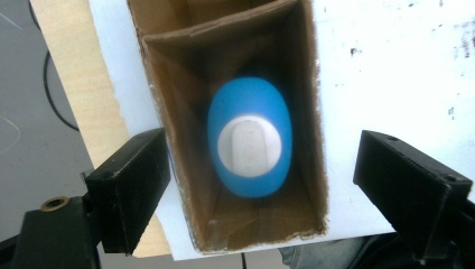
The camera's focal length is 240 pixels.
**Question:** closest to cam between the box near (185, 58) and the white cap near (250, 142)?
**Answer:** The white cap, I think.

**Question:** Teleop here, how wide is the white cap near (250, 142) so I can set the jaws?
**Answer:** Somewhere near 33 mm.

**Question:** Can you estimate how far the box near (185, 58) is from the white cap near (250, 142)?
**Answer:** Looks like 132 mm.

